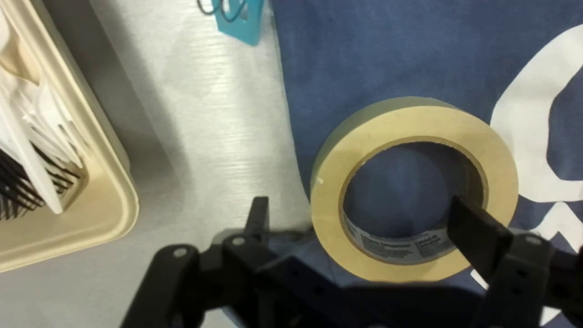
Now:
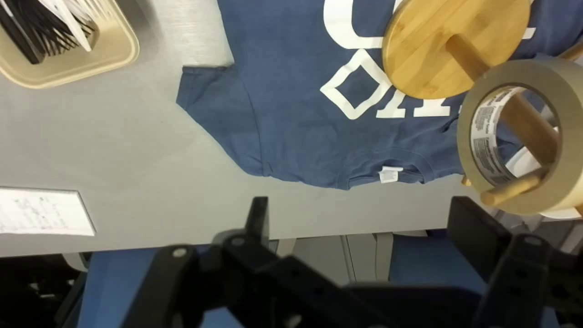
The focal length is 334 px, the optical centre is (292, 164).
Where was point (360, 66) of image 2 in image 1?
[559, 233]
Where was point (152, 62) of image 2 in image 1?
[172, 226]
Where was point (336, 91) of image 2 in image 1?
hidden
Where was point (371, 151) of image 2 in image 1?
out of view
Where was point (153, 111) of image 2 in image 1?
hidden
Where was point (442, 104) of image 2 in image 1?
out of view
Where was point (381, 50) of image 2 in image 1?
out of view
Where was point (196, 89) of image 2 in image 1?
hidden
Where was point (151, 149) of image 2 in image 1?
out of view
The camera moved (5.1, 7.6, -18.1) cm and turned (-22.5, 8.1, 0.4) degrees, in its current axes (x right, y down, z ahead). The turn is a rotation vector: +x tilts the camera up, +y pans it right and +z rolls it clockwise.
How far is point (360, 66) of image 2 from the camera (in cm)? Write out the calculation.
Match in image 1: (559, 233)
Lens distortion: small
Corrected for the turn = (559, 233) rotated by (22.5, -8.1, -0.4) degrees = (489, 98)
Parallax in x = 489 - 360 = 129 px
Pixels from centre = 489 - 292 = 197 px
Depth = (focal length × move right - pixels from centre × move ahead) / parallax = (334 × 5.1 - 197 × (-18.1)) / 129 = (1703.4 - (-3565.7)) / 129 = 5269.1 / 129 = 40.8 cm
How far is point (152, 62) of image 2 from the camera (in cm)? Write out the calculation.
Match in image 1: (172, 226)
Lens distortion: small
Corrected for the turn = (172, 226) rotated by (22.5, -8.1, -0.4) degrees = (114, 94)
Parallax in x = 114 - 152 = -38 px
Pixels from centre = 114 - 292 = -178 px
Depth = (focal length × move right - pixels from centre × move ahead) / parallax = (334 × 5.1 - (-178) × (-18.1)) / (-38) = (1703.4 - 3221.8) / (-38) = -1518.4 / (-38) = 40.0 cm
